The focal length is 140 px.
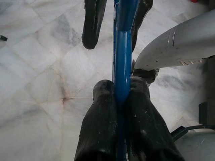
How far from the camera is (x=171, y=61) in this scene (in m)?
0.351

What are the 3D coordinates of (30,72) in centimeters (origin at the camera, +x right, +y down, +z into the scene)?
(-46.4, -5.2, 80.2)

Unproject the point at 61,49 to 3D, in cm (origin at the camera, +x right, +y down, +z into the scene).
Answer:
(-29.7, -20.1, 85.5)

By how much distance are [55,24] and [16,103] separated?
54.8 centimetres

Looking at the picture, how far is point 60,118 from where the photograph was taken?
2.452 feet

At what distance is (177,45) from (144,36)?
0.677 meters

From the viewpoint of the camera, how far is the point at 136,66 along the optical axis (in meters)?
0.479

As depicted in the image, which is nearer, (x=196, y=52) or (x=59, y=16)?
(x=196, y=52)

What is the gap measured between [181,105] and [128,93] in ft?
2.981

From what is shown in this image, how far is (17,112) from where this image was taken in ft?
2.415

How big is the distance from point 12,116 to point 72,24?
669mm

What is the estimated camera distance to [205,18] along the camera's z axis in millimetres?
264

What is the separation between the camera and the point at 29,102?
2.474ft

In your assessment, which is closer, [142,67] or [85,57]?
[142,67]

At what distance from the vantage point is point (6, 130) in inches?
27.96

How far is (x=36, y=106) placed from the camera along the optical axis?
2.470ft
